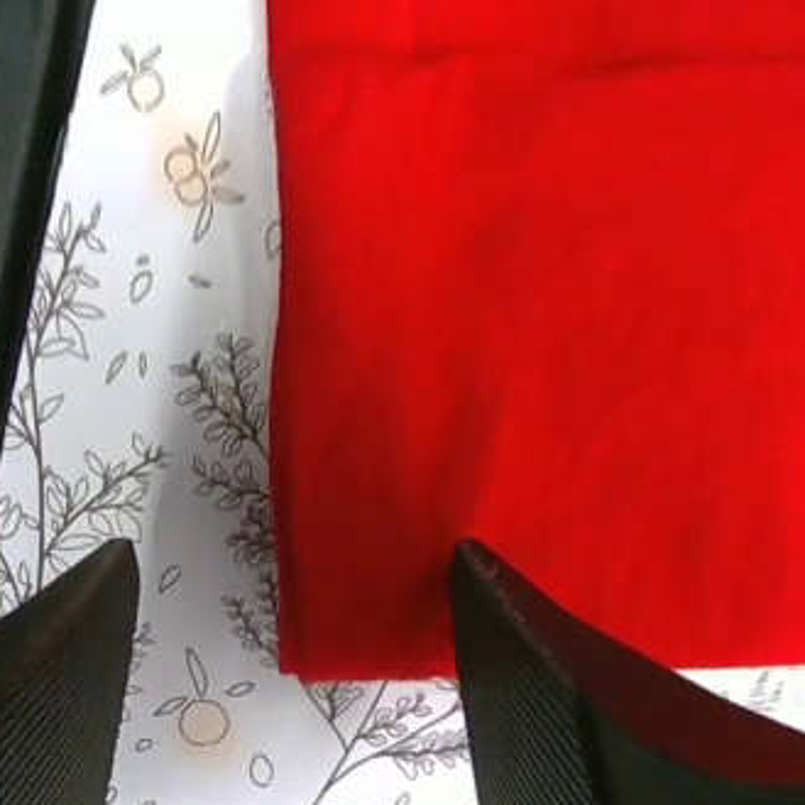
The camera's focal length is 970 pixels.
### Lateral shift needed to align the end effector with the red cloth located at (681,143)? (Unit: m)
right: 0.061 metres

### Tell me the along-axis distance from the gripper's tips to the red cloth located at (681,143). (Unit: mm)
50 millimetres

